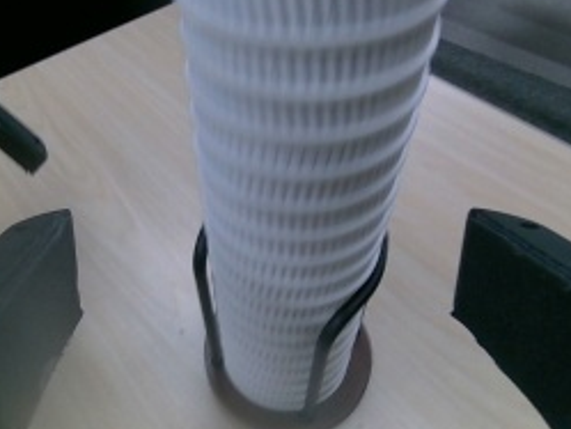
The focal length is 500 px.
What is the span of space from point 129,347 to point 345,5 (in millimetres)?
280

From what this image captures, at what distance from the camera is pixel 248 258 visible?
198 millimetres

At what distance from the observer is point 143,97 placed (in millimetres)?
503

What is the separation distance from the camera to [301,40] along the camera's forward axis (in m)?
0.127

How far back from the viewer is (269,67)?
13.3 centimetres

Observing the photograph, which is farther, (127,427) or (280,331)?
(127,427)

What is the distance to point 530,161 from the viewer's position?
460 mm

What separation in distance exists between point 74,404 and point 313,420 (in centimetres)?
15.0

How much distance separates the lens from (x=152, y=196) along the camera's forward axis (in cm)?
41.9

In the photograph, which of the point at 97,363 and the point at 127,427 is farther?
the point at 97,363

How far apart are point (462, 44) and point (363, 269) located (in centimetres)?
173.1

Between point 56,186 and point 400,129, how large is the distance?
1.164 ft

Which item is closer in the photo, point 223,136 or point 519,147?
point 223,136

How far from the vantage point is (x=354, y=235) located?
0.187 metres

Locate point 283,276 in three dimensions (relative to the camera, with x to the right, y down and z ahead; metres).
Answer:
(-0.002, 0.024, 0.197)

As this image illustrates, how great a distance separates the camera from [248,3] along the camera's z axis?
0.404 ft

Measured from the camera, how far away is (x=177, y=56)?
1.803ft

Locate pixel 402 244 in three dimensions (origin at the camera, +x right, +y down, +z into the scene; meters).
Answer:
(0.088, 0.023, 0.397)

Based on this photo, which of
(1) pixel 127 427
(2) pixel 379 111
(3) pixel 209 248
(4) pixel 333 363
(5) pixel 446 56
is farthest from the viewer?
(5) pixel 446 56

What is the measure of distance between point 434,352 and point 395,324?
0.096ft

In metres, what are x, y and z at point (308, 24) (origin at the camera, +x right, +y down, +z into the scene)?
(0.005, -0.047, 0.124)

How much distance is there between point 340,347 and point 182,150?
26.6cm

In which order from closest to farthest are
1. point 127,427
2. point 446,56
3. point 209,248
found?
1. point 209,248
2. point 127,427
3. point 446,56
